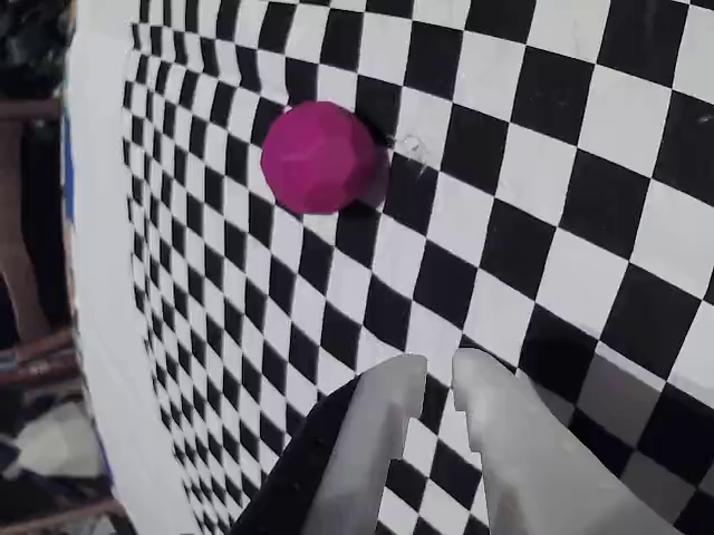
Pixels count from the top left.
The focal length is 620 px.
I need to know which is nearer the camera, the spot at pixel (234, 153) or the spot at pixel (462, 314).
spot at pixel (462, 314)

What's the range from the camera to the spot at pixel (616, 294) in cm? Digits only.
13.4

Which object lies further away from the lens, the spot at pixel (648, 302) or the spot at pixel (119, 324)?
spot at pixel (119, 324)

Given the spot at pixel (19, 269) and the spot at pixel (527, 299), return the one farther from the camera.
spot at pixel (19, 269)

how far the spot at pixel (527, 299) from the spot at pixel (234, 153)
Use cm. Digits only.
15.2

Distance between the spot at pixel (616, 294) and the spot at pixel (648, 302) please
Use cm. Digits only.
0.9

distance from the spot at pixel (119, 324) to the spot at pixel (19, 269) in cm? Digits only.
39.8

